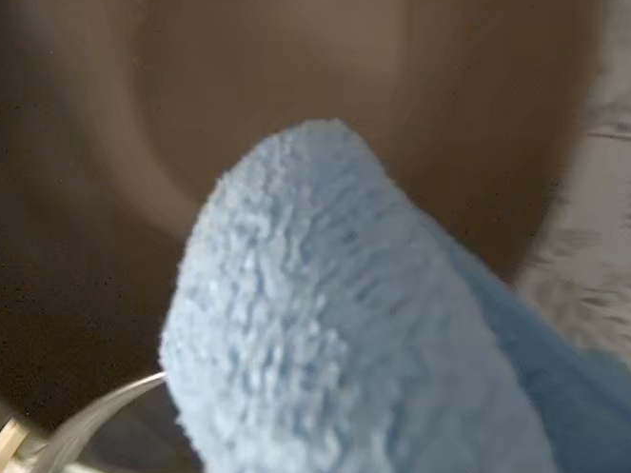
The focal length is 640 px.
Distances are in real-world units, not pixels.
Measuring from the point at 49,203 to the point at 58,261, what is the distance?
2.8cm

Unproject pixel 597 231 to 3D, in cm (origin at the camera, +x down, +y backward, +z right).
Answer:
(-0.2, -24.6, 11.2)

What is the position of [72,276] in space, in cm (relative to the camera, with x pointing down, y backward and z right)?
(1.5, -29.4, -10.6)

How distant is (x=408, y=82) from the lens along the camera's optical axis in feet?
0.847

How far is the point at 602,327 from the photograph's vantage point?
248mm

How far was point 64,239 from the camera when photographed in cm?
30.1

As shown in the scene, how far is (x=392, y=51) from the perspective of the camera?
0.858 ft

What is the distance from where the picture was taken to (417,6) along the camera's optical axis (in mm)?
251

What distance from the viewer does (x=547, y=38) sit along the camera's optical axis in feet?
0.607

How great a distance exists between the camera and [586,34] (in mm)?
165

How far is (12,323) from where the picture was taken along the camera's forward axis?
0.276 metres

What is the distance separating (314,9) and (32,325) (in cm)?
17.1

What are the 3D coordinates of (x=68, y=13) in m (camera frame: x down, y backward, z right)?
(-0.100, -0.309, -0.116)

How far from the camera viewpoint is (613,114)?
0.789 ft

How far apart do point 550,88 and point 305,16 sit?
129 mm
